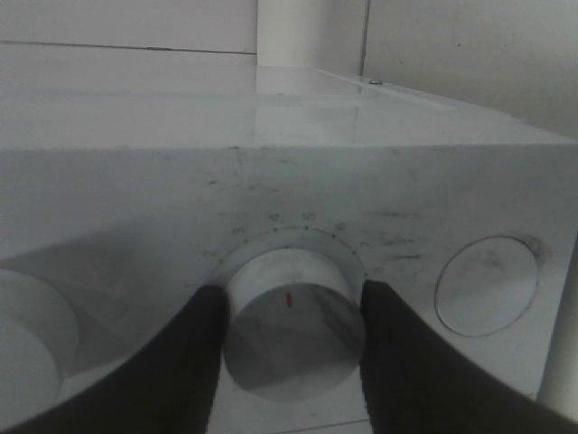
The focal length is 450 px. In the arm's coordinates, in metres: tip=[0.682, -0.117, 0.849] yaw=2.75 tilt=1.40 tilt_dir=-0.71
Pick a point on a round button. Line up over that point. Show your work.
Round button: at (488, 284)
Where the gripper would land: (289, 317)
Offset right in the picture ≈ -0.007 m, after correcting for the viewing angle (in raw pixels, the point is right of the landing spot)
Offset up in the picture ≈ 0.005 m
Picture right, in the arm's axes = (cos(yaw), sin(yaw)) = (cos(2.75), sin(2.75)) = (-0.924, 0.382)
Picture up, in the arm's axes = (-sin(yaw), cos(yaw)) = (-0.382, -0.924)
Move = offset right × picture right + offset up × picture up = -0.007 × (-0.924, 0.382) + 0.005 × (-0.382, -0.924) = (0.005, -0.007) m
Goal = tip + move = (0.682, -0.117) + (0.005, -0.007) = (0.687, -0.124) m
Length of the move = √(0.005² + (-0.007)²) = 0.009 m
Lined up before moving (within 0.02 m)? 0.009 < 0.02, so yes
